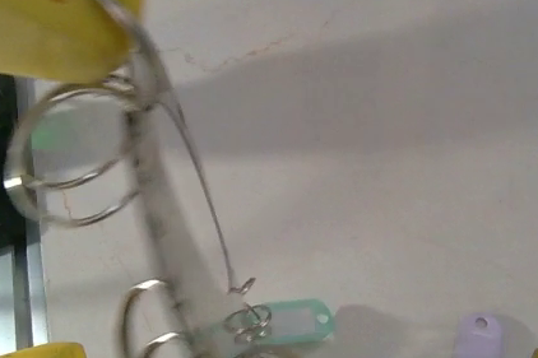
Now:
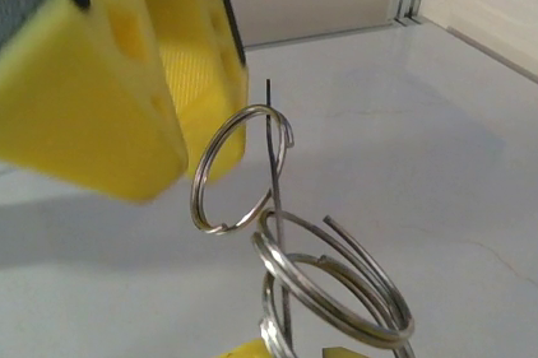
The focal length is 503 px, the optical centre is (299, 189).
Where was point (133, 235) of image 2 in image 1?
[235, 121]
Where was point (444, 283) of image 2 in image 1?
out of view
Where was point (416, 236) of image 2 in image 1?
out of view
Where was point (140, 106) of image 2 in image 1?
moved
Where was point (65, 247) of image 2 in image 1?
[171, 137]
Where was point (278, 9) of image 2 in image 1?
out of view
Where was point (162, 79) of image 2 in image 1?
moved
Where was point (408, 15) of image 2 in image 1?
out of view
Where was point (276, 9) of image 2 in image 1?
out of view
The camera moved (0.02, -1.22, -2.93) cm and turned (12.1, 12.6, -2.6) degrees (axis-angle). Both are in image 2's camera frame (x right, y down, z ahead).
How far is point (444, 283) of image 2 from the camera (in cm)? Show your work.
Same point in image 1: out of view, so can't triangulate
Depth by eye ≈ 38.5 cm
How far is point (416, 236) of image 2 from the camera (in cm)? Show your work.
Same point in image 1: out of view, so can't triangulate
Depth by eye ≈ 42.3 cm
